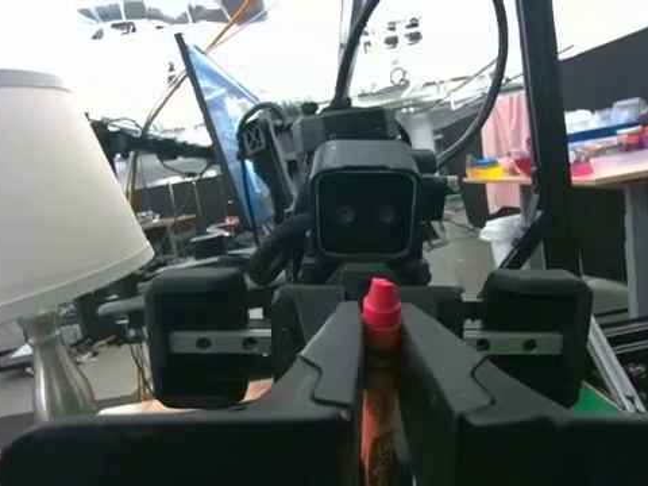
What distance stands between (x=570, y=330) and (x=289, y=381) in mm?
159

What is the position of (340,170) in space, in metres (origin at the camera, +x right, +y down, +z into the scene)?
(0.007, -0.031, 0.189)

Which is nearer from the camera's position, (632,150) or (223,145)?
(223,145)

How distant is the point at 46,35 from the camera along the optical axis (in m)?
3.49

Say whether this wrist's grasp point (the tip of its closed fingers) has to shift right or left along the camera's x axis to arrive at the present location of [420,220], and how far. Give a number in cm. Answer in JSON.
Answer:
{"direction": "right", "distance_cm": 3.0}

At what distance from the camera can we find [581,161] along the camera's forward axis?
2035mm

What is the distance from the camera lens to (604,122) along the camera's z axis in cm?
218.7

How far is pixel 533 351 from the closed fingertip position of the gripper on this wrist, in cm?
11.1

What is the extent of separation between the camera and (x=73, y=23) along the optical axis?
137.87 inches

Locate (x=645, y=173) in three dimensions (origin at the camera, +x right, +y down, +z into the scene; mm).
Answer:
(1301, -281, 1704)

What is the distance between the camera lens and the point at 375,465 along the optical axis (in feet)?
0.34

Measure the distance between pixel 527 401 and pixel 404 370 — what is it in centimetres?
2.8

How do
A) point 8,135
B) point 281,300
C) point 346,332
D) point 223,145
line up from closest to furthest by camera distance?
point 346,332 < point 281,300 < point 8,135 < point 223,145

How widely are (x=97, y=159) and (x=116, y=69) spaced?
3.69m

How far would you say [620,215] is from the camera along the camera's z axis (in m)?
2.24

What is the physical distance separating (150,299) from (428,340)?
0.456 feet

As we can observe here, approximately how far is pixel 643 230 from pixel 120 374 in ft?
11.46

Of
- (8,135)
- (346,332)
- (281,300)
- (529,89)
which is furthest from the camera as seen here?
(529,89)

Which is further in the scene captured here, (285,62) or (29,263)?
(285,62)

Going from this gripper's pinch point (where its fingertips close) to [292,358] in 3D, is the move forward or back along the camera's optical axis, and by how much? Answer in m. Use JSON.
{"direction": "forward", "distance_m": 0.066}

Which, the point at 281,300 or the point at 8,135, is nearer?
the point at 281,300

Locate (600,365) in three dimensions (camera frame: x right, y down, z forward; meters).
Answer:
(0.350, 0.155, 0.535)

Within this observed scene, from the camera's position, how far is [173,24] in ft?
11.77

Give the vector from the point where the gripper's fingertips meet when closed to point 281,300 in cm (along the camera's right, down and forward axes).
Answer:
(-3.1, 0.3, 6.5)

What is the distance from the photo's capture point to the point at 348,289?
19.0 cm

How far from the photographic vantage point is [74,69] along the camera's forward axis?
355.6 cm

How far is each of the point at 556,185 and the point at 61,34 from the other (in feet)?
13.43
